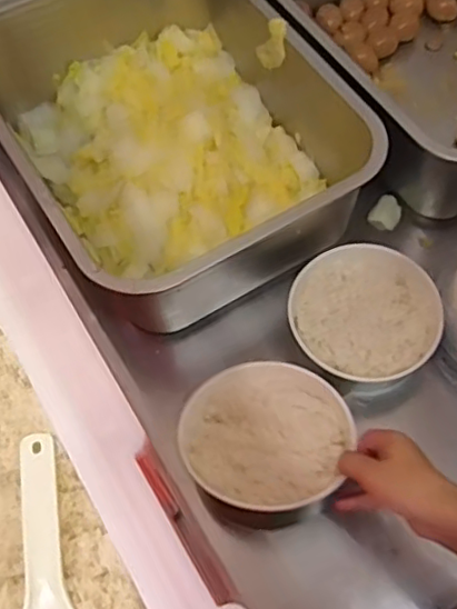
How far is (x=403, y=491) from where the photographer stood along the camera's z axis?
509 mm

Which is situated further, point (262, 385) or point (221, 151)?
point (221, 151)

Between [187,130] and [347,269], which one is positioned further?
[187,130]

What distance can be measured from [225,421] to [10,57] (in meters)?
0.511

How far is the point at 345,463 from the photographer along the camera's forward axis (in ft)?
1.819

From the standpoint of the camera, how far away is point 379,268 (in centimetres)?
72.3

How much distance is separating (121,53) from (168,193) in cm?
23.7

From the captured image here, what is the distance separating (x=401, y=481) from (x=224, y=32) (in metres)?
0.633

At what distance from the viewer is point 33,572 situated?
55.3 cm

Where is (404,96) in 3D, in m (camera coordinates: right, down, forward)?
(0.245, -0.288, 0.910)

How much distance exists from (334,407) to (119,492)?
1.051 feet

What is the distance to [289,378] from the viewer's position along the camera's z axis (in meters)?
0.665

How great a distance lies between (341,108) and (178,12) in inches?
11.91

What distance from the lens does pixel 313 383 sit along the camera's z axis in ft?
2.135

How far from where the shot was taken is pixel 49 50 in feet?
2.808

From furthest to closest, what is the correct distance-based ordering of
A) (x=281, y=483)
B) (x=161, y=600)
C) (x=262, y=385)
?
(x=262, y=385) → (x=281, y=483) → (x=161, y=600)

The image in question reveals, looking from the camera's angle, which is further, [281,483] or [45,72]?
[45,72]

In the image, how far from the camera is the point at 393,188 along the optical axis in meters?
0.813

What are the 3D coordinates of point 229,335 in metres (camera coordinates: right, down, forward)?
(0.003, 0.036, 0.759)

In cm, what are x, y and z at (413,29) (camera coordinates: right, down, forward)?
(26.4, -39.0, 93.5)

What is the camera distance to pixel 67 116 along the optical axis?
0.891m

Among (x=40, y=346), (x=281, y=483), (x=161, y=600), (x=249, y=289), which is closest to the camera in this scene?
(x=161, y=600)

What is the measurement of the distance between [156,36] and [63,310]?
61.5 cm
